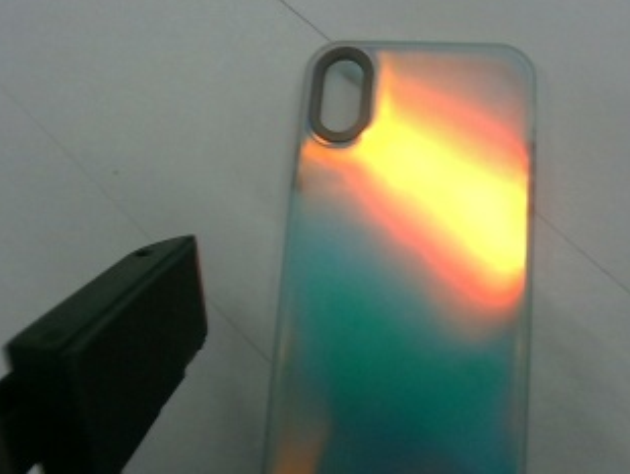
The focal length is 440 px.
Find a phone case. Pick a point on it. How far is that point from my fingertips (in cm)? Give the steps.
Where the fingertips would meet: pixel (414, 255), depth ≈ 11.2 cm
Phone case: pixel (399, 391), depth ≈ 13.6 cm
Forward = object depth − fingertip depth = 13.6 − 11.2 = 2.4 cm
Right of the fingertips ≈ -0.3 cm
Down from the fingertips ≈ 4.3 cm
Straight-line distance = √(forward² + right² + down²) = √(2.4² + (-0.3)² + 4.3²) = 4.9 cm
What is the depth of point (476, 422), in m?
0.133
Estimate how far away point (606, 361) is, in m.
0.134
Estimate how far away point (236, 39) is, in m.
0.157
